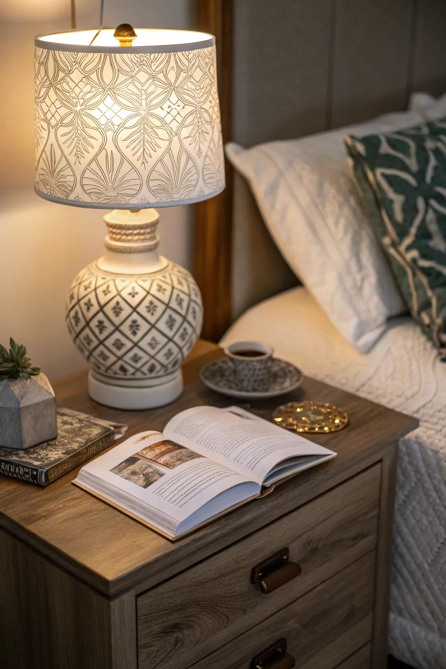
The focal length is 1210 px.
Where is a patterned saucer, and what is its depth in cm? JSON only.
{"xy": [229, 386], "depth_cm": 190.6}
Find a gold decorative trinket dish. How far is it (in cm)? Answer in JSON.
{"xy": [310, 417], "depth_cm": 183.5}
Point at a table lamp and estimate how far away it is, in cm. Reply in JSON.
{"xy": [130, 168], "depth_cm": 164.4}
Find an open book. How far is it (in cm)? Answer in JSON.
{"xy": [197, 468], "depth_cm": 162.5}
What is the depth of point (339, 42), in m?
2.34
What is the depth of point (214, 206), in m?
2.13
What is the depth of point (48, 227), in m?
1.94
